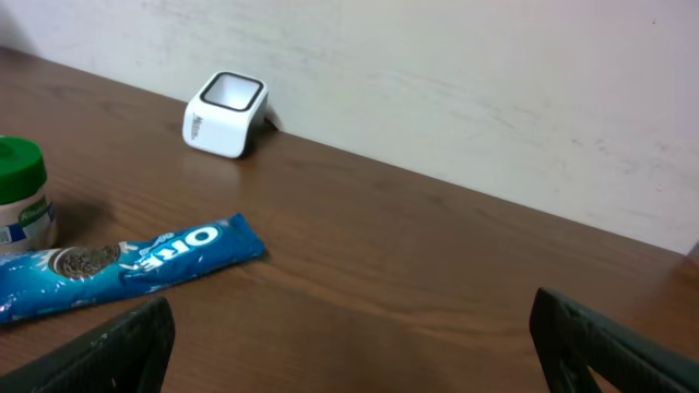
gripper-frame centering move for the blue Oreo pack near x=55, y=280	20.2 centimeters to the left / 8.3 centimeters down
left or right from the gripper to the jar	left
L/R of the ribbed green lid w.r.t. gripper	left
